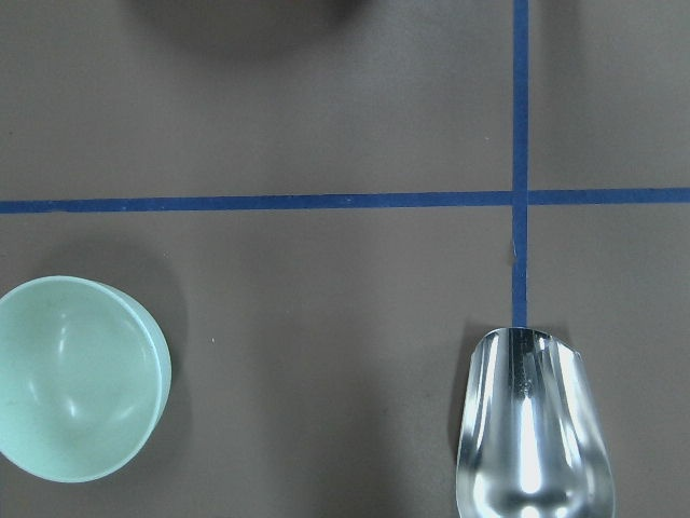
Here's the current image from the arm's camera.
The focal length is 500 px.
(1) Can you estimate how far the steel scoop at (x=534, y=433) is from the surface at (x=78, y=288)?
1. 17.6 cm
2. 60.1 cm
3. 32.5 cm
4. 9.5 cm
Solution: 3
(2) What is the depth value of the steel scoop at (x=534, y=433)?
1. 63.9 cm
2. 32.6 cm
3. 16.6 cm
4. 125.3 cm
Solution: 2
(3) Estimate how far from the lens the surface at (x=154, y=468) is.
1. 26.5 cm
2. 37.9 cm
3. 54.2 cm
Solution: 2
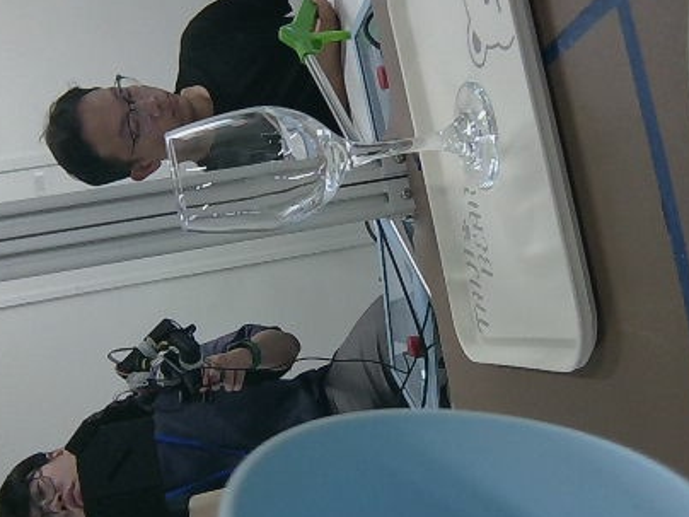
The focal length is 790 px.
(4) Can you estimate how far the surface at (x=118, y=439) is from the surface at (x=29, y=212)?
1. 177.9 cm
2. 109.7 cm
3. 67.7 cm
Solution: 3
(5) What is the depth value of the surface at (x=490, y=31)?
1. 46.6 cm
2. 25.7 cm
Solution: 1
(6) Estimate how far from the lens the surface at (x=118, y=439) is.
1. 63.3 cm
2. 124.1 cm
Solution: 2
